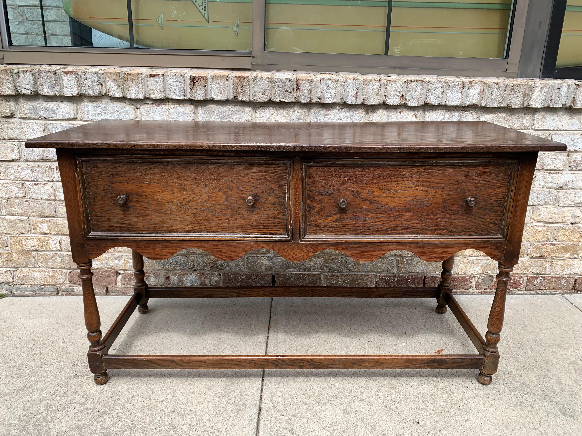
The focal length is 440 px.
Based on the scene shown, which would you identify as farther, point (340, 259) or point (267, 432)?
point (340, 259)

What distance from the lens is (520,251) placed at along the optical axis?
2605mm

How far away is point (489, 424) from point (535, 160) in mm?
1075

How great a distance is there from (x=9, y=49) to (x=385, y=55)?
2.13m

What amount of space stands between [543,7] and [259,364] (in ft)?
8.16

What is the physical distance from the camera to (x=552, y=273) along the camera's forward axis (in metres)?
2.77

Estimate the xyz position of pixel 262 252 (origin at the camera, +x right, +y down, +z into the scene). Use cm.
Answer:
(-18, 21, 269)

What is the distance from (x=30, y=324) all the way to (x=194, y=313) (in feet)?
2.93

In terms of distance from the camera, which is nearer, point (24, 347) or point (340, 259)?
point (24, 347)

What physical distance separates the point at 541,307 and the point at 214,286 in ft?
6.56

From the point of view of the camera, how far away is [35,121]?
2.42 metres

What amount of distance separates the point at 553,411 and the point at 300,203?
1379mm

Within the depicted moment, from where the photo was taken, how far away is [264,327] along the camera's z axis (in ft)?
7.92

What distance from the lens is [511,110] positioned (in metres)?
2.48

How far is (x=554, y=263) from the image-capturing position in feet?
9.00

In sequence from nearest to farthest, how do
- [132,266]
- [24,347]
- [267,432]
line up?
[267,432] → [24,347] → [132,266]

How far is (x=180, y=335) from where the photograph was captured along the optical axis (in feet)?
7.68

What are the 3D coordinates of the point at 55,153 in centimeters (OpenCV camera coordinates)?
(-132, -36, 243)

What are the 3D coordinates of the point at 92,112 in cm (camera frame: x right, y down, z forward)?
(-111, -59, 243)

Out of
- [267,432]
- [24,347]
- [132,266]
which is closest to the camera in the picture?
[267,432]

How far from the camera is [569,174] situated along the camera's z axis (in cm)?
257

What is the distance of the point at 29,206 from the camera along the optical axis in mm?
2553
